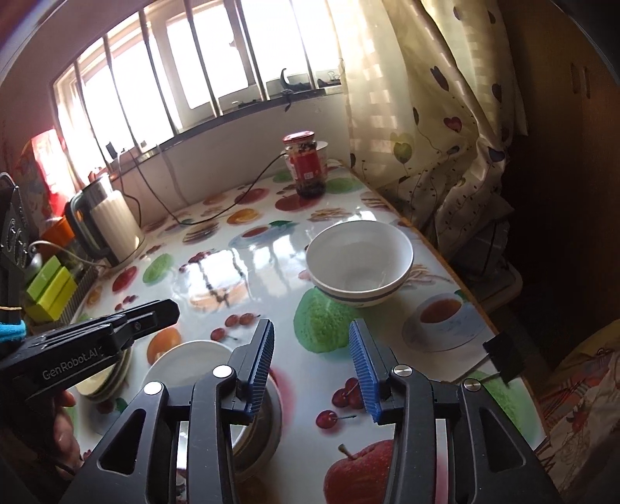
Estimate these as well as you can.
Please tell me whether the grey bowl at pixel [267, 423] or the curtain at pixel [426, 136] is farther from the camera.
The curtain.
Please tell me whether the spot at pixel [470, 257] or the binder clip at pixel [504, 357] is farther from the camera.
The spot at pixel [470, 257].
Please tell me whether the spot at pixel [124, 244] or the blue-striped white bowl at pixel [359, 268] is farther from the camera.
The spot at pixel [124, 244].
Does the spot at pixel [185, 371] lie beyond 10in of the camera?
No.
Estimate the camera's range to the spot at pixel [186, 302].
Approx. 32.8cm.
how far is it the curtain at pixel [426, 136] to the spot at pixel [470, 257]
Approx. 34.3cm.
